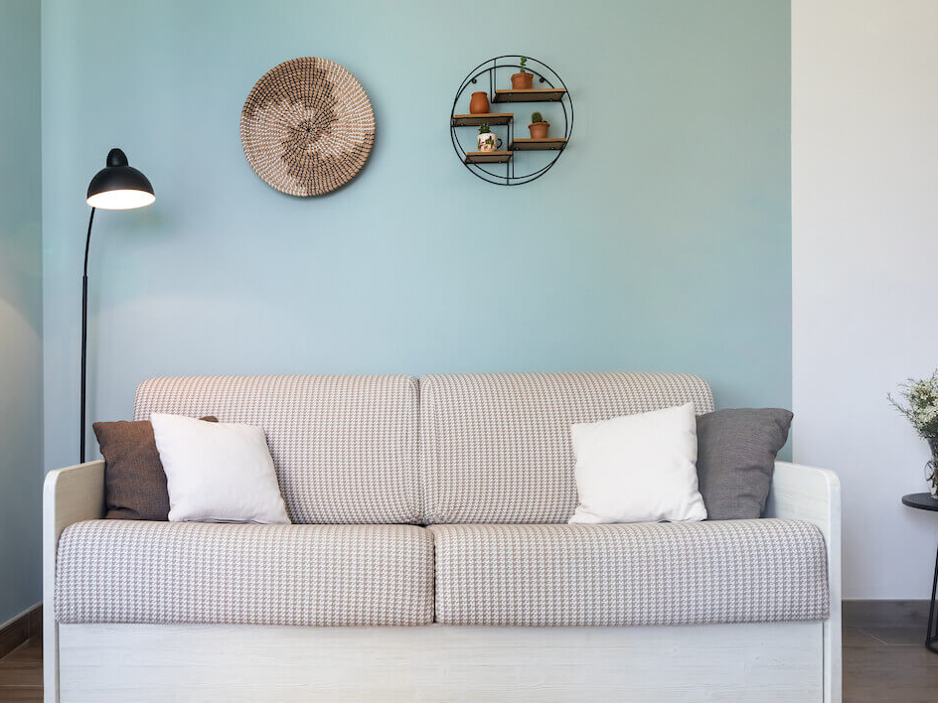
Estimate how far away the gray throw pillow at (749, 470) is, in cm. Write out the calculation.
Opposite edges: (744, 408), (744, 519)
Real size ≈ 30.1 cm
Apparent size = 519 - 408 = 111 px
Focal length ≈ 810 px
Distance = focal length × real size / apparent size = 810 × 30.1 / 111 = 219.6 cm
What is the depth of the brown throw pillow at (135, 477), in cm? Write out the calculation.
Opposite edges: (126, 421), (140, 520)
Real size ≈ 27.1 cm
Apparent size = √((140 - 126)² + (520 - 421)²) = 100 px
Distance = focal length × real size / apparent size = 810 × 27.1 / 100 = 219.5 cm
